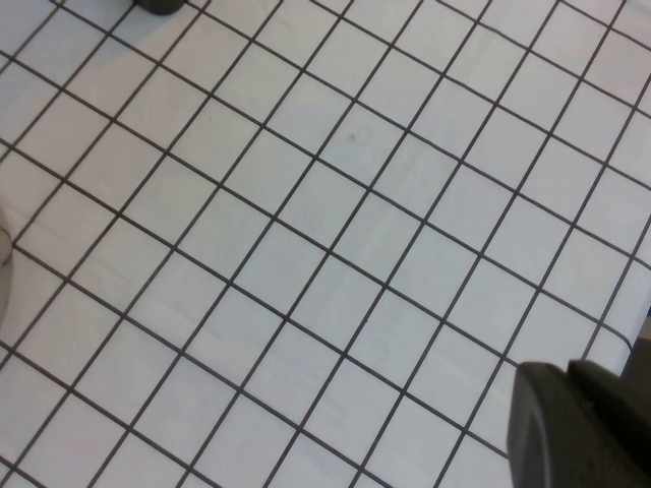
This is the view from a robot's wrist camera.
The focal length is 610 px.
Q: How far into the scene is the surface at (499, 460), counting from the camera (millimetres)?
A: ~351 mm
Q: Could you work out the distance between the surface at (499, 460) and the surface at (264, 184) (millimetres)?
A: ~214 mm
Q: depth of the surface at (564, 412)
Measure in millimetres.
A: ~91 mm
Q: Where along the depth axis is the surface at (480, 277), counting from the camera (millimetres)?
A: ~377 mm
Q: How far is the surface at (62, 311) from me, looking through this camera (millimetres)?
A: ~363 mm
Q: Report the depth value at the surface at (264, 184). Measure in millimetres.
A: ~386 mm
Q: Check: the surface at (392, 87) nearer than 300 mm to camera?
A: no
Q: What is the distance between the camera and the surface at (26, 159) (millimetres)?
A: ~388 mm
